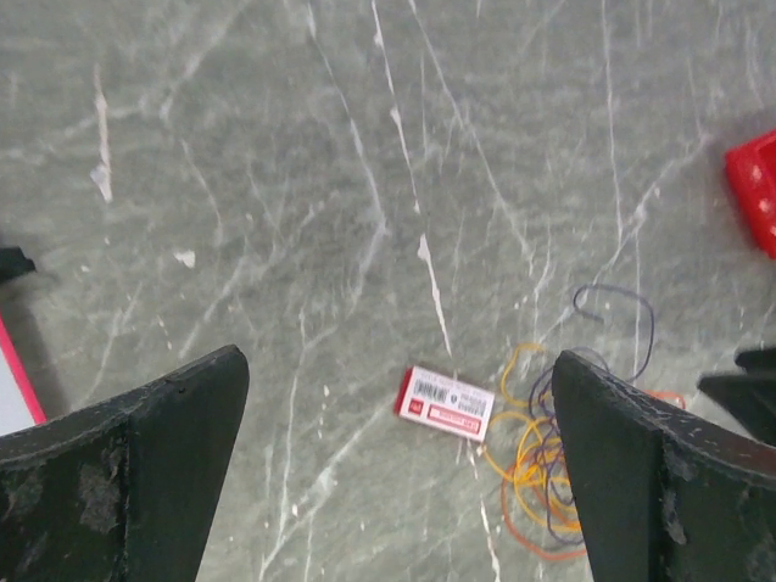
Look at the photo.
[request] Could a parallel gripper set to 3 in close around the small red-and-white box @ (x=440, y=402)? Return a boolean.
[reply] true
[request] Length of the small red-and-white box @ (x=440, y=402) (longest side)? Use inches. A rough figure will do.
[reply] 3
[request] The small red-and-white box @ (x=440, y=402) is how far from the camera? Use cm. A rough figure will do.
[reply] 39
